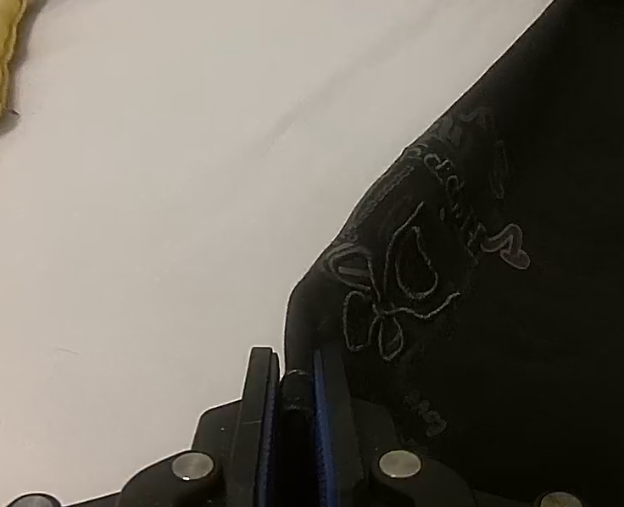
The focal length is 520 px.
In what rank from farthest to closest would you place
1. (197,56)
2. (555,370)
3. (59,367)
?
1. (197,56)
2. (59,367)
3. (555,370)

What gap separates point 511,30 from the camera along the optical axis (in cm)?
29.8

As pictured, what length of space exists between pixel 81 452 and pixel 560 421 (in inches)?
8.80

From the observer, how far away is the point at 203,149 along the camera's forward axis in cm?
32.5

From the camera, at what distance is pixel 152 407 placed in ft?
0.790

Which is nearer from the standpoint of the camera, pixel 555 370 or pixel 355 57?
pixel 555 370

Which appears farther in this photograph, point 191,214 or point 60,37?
point 60,37

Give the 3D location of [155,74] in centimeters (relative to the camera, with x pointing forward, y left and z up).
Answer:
(39.6, 12.7, 14.5)

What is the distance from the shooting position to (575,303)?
0.190 meters

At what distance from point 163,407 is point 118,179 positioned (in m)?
0.171

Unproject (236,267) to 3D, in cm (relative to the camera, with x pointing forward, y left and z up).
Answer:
(26.9, 3.9, -0.7)

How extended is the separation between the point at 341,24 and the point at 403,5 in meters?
0.047

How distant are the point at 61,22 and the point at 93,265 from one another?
16.28 inches

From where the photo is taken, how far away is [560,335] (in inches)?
7.30

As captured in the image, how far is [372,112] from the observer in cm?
29.6

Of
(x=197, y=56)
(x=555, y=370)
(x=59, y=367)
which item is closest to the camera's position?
(x=555, y=370)

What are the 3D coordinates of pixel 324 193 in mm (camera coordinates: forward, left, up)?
(276, -6, 31)

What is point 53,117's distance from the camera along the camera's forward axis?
41.9 centimetres

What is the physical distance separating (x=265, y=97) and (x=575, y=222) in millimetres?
211

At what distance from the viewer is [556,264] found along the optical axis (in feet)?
0.658

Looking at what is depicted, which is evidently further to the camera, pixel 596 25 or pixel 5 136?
pixel 5 136

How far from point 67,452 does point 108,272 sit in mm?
109

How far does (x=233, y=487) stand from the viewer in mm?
77
